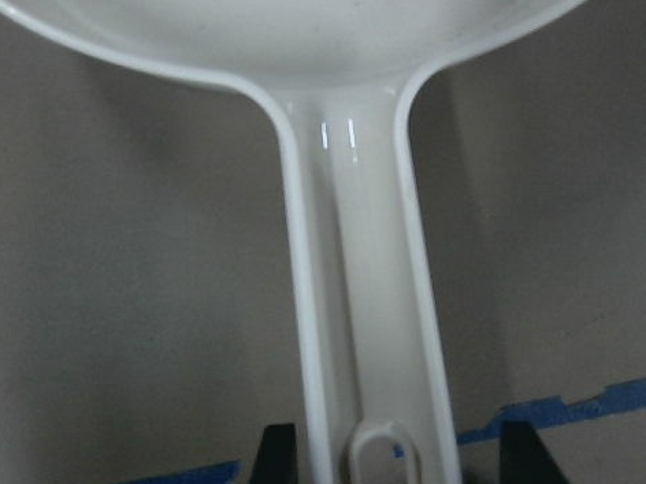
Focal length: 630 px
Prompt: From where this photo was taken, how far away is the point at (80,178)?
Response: 0.209m.

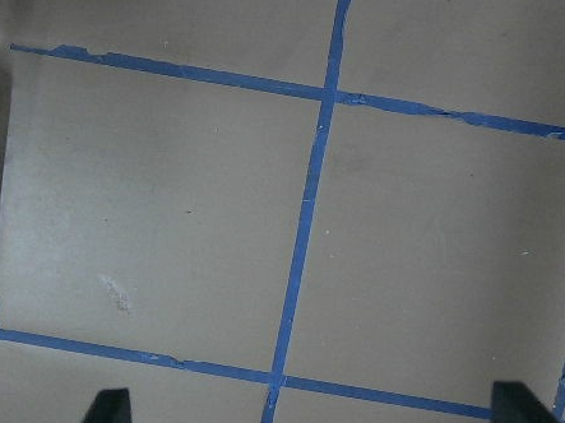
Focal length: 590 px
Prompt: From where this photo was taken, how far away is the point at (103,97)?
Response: 0.457m.

